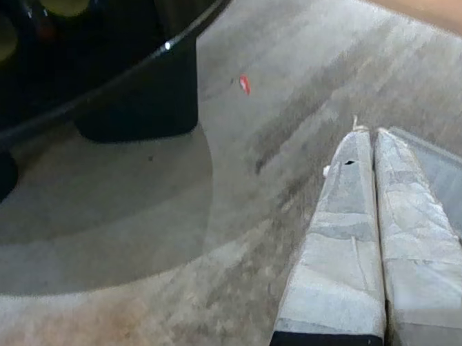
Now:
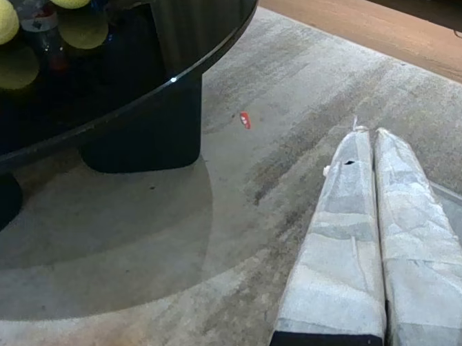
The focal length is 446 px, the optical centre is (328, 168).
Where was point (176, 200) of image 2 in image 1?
[175, 170]
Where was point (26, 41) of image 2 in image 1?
[3, 8]
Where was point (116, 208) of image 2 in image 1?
[114, 180]
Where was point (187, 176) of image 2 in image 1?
[186, 145]
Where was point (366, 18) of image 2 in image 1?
out of view
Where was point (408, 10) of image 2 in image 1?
out of view
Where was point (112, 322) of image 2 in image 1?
[115, 296]
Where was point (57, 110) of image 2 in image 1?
[35, 88]
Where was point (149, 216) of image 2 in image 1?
[149, 188]
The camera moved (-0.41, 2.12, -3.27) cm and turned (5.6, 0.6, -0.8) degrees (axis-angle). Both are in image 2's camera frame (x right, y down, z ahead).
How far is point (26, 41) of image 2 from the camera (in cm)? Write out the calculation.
Same point in image 1: (3, 8)
Lens distortion: too large to triangulate
Estimated depth ~ 55.6 cm
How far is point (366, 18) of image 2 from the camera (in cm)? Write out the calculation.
Same point in image 1: out of view, so can't triangulate
Estimated depth ~ 159.1 cm
